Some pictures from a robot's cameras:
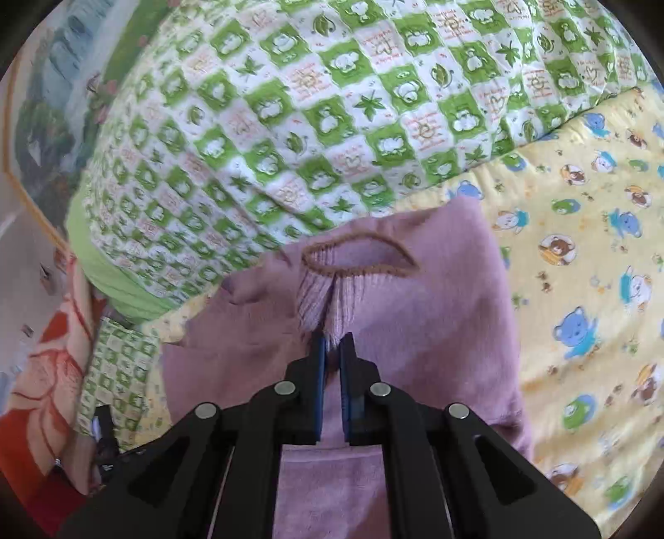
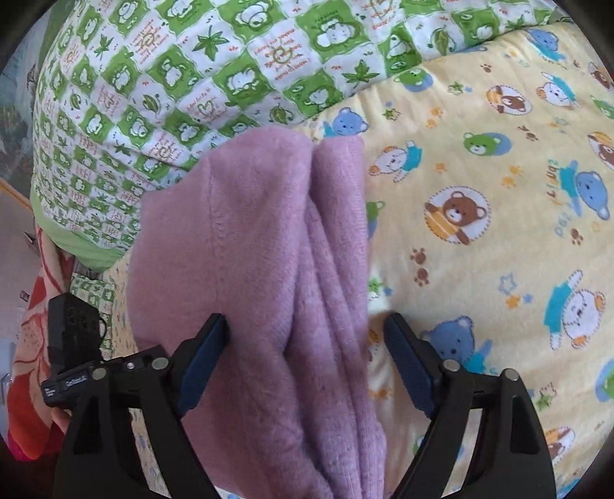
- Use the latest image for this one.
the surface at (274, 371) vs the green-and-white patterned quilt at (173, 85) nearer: the surface at (274, 371)
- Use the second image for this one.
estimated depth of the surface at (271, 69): 0.14m
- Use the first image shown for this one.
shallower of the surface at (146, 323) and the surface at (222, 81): the surface at (222, 81)
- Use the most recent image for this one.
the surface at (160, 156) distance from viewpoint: 0.21m
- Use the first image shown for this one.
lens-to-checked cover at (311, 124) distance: 0.21m
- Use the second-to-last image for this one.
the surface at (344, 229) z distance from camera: 0.27m
